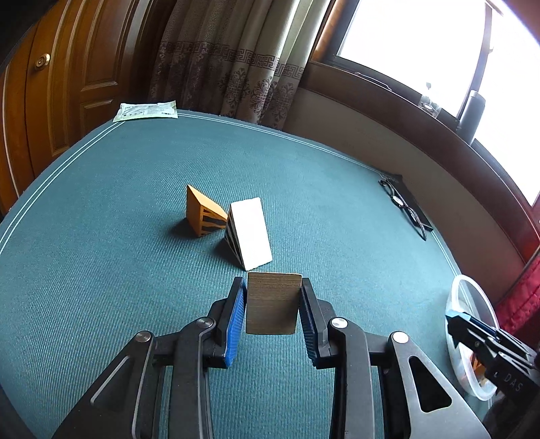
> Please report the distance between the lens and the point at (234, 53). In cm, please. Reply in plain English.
Its depth is about 52.1 centimeters.
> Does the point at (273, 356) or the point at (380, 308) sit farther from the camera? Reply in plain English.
That would be the point at (380, 308).
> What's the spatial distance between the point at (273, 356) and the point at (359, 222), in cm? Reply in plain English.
approx 22.8 centimeters
